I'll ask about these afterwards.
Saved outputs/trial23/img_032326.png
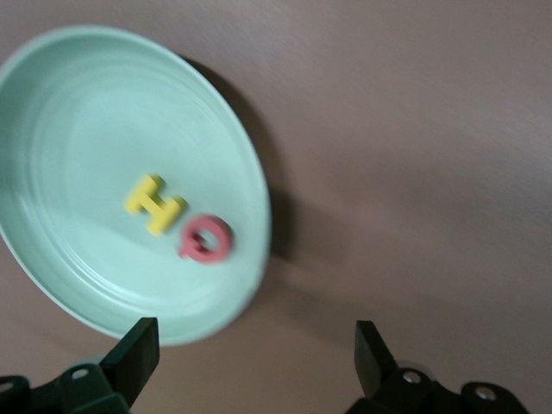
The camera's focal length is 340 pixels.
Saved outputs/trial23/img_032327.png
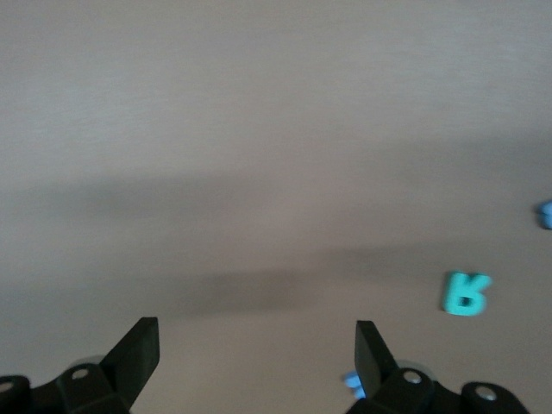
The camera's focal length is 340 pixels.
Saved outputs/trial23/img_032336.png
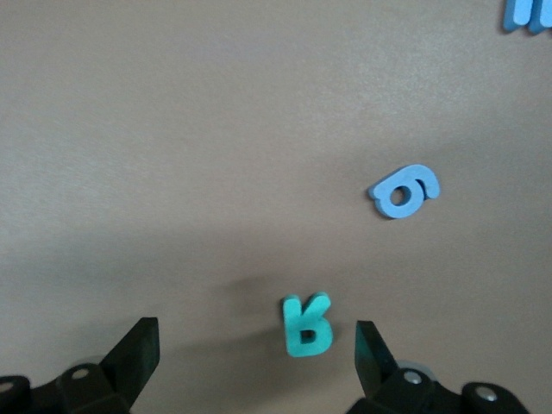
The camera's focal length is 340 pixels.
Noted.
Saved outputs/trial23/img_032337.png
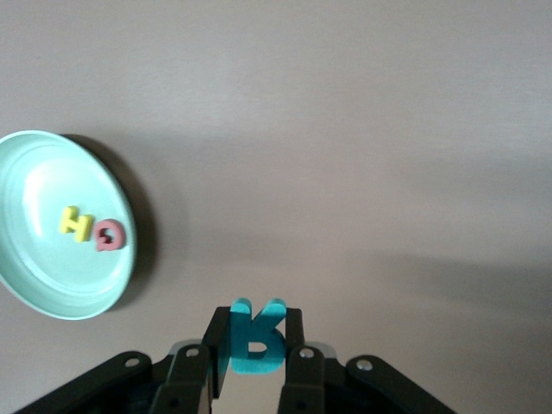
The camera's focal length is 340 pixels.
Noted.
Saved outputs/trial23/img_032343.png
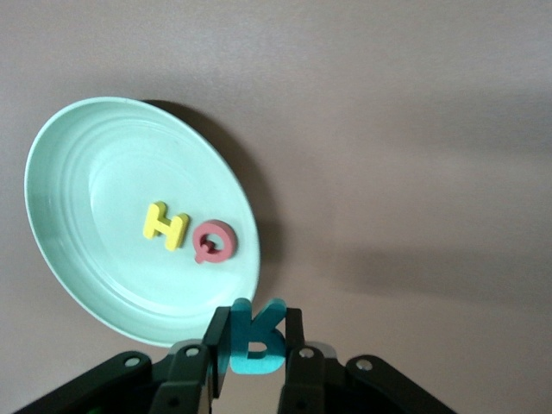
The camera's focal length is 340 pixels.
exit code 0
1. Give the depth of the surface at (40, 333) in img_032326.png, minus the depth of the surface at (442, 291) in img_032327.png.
0.040 metres
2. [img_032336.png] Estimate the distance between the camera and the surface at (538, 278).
0.188 metres
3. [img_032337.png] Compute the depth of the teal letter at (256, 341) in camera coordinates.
0.145 metres
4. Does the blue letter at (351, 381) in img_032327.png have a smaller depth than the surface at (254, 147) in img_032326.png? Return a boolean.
False
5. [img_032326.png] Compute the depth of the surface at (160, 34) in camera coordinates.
0.193 metres
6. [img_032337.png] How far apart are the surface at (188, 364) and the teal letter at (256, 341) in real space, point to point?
0.041 metres
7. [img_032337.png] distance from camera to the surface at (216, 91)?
0.289 metres
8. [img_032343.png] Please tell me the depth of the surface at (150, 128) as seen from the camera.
0.234 metres
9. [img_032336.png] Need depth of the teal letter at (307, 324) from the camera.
0.181 metres
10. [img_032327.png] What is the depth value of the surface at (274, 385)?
0.287 metres
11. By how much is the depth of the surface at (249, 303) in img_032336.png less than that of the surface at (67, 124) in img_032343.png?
0.050 metres
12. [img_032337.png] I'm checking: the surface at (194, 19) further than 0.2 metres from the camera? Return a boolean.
True
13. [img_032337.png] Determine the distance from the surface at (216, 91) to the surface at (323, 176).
0.118 metres
